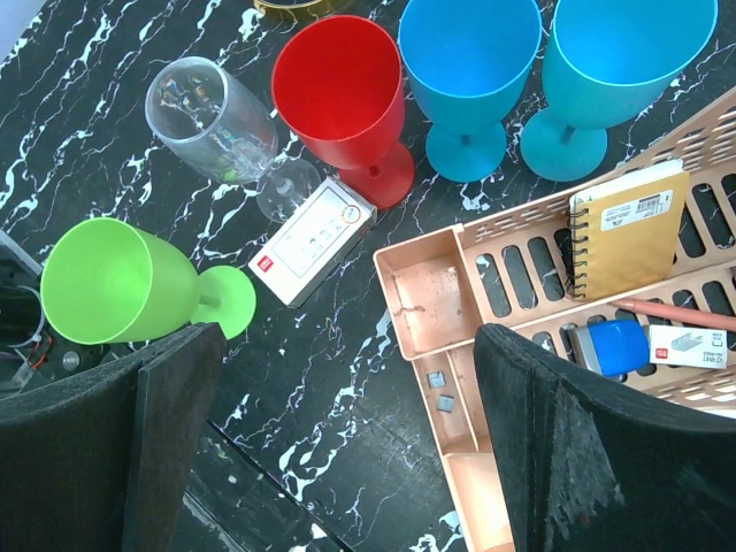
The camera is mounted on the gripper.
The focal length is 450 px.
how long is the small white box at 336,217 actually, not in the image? Probably 11.5 cm.
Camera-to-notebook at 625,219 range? Close to 32.6 cm.
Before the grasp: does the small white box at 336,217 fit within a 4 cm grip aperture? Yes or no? no
